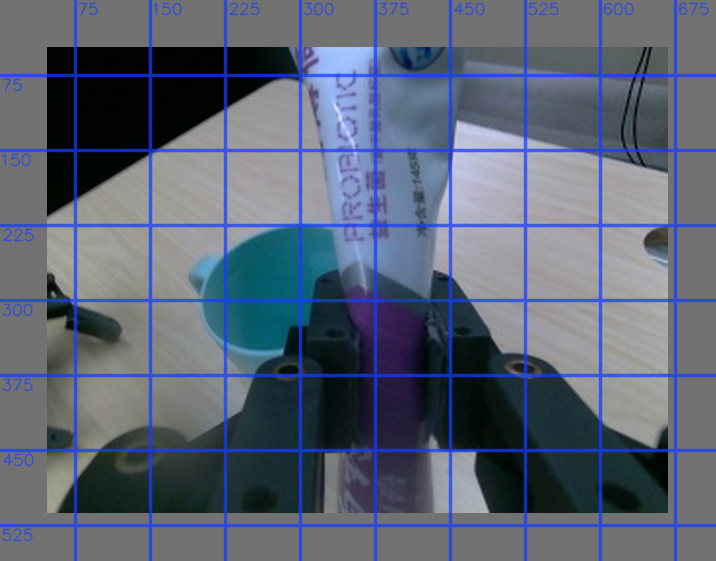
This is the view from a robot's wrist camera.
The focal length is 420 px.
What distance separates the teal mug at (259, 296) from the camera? Roughly 0.257 m.
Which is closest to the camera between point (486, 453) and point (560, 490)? Point (560, 490).
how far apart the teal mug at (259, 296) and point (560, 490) The distance is about 0.225 m.
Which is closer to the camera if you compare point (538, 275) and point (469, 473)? The closer one is point (469, 473).
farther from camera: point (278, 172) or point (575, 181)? Looks like point (278, 172).
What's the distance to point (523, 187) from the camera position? Depth: 0.385 m.
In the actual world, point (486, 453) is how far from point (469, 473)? About 0.177 m apart.
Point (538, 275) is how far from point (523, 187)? Around 0.107 m.
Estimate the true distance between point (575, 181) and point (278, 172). About 0.295 m.
